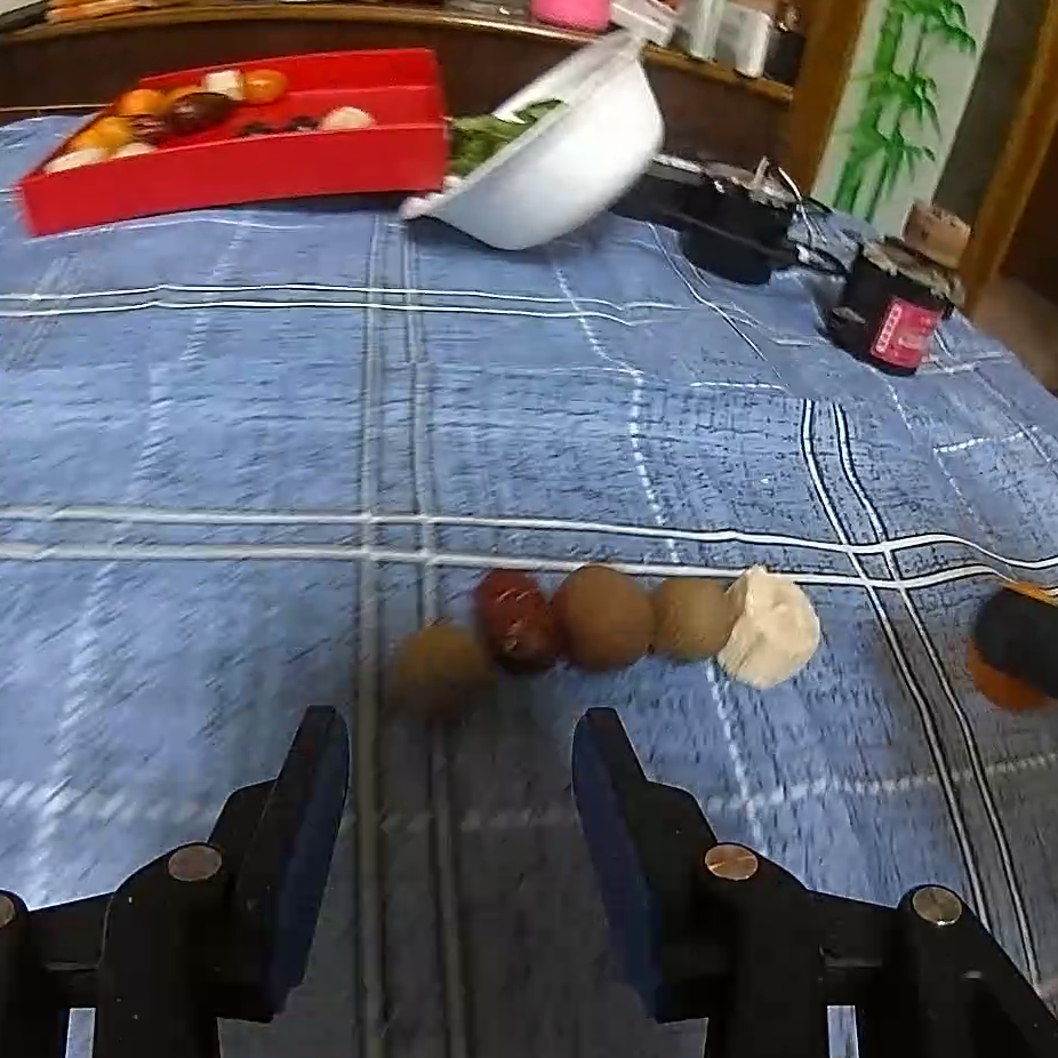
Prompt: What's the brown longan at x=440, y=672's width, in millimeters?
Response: Roughly 22 mm.

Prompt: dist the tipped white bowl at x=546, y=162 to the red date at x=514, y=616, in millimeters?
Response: Approximately 194 mm.

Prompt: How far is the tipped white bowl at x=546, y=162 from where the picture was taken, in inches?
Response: Close to 9.9 in.

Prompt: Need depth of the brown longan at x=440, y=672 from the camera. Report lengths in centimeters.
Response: Somewhere near 14.7 cm.

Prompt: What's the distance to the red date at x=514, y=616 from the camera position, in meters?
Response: Roughly 0.162 m from the viewpoint.

